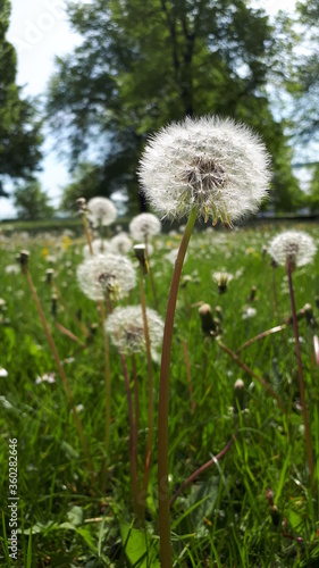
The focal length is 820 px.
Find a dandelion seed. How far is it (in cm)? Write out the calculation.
Pixel: (204, 169)
Edges: (139, 169), (268, 170)
Size in the image = √((268 - 139)² + (170 - 169)²) = 129 px
True size ≈ 4.8 cm
Distance from the camera = focal length × true size / size in the image = 820 × 4.8 / 129 = 30.5 cm
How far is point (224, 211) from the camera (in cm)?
30.2
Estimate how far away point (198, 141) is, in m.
0.306
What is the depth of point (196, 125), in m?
0.308
